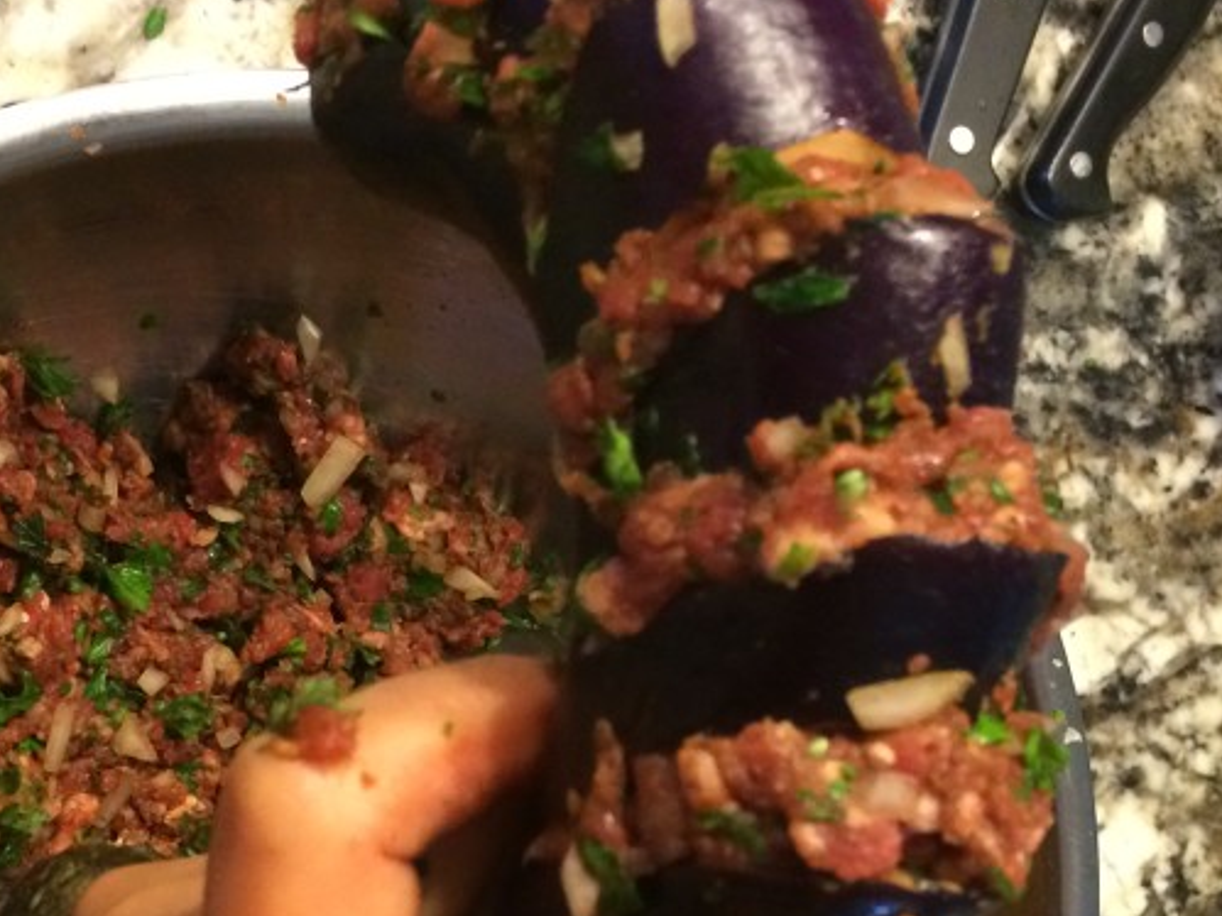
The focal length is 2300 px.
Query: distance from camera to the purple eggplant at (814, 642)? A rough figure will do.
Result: approx. 12 in
